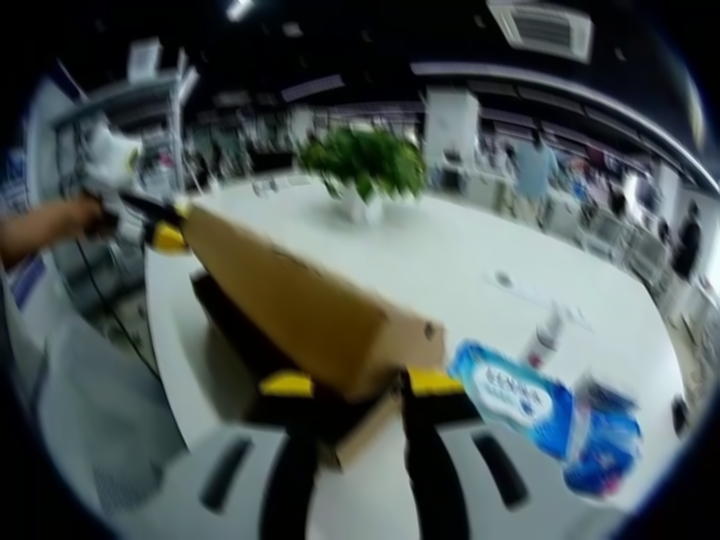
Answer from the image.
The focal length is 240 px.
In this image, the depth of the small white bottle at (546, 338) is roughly 19.4 cm.
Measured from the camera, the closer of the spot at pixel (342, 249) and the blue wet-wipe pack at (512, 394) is the blue wet-wipe pack at (512, 394).
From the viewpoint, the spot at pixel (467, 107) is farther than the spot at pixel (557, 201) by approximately 202.9 cm.
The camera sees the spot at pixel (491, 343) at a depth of 30.3 cm.
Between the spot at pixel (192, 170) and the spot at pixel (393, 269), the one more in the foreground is the spot at pixel (393, 269).
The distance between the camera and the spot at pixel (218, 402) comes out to 20.6 cm.
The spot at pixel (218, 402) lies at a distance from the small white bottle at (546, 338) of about 37.9 cm.
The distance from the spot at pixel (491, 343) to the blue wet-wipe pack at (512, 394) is 12.5 cm.
